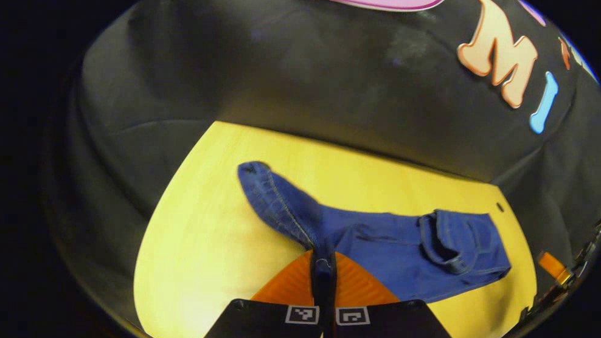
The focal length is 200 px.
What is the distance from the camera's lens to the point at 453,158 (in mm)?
393

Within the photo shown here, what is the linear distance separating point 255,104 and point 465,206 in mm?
563

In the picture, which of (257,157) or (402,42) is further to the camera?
(257,157)

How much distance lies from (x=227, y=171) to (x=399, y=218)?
307 millimetres

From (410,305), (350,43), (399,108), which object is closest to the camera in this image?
(410,305)

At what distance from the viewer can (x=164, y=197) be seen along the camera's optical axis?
0.259m

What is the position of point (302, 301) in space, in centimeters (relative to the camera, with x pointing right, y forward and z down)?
(-0.2, 8.3, 8.1)

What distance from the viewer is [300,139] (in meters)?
0.423

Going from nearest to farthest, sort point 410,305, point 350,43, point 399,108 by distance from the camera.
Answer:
1. point 410,305
2. point 350,43
3. point 399,108

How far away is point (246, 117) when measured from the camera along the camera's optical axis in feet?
1.270

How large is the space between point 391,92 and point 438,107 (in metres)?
0.111

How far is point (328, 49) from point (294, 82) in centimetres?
9.1

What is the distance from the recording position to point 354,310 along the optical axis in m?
0.067

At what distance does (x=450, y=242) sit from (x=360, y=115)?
1.012ft

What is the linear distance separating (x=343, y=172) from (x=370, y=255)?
0.621ft

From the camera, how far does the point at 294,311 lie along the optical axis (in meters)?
0.068

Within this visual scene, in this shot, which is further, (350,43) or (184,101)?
(184,101)

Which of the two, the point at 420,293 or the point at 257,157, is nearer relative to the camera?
the point at 420,293

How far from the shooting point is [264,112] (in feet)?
1.231

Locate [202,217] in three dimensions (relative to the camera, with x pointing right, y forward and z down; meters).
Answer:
(-0.145, 0.252, 0.077)

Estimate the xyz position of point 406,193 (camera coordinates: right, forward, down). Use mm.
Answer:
(217, 357, 56)

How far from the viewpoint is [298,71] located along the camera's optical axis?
0.974 feet

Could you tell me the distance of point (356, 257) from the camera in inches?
8.91
